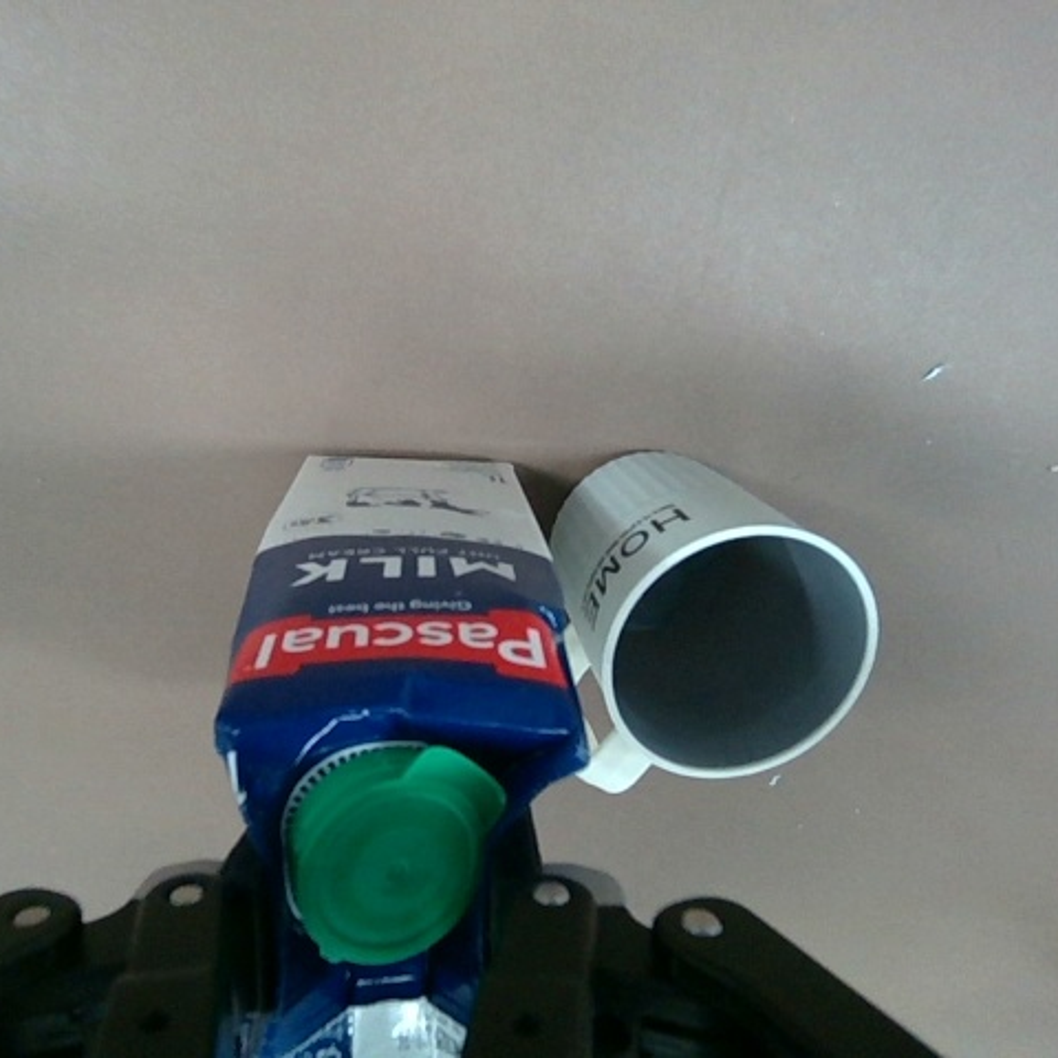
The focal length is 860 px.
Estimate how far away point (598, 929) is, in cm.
11.2
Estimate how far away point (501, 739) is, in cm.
12.9
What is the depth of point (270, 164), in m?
0.276
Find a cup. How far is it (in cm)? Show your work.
Location: (724, 627)
Endpoints: (699, 463), (738, 773)
Apparent size = sqrt((738 - 699)^2 + (773 - 463)^2) = 312 px
True size: about 10.3 cm
Depth = focal length * true size / apparent size = 860 * 10.3 / 312 = 28.4 cm
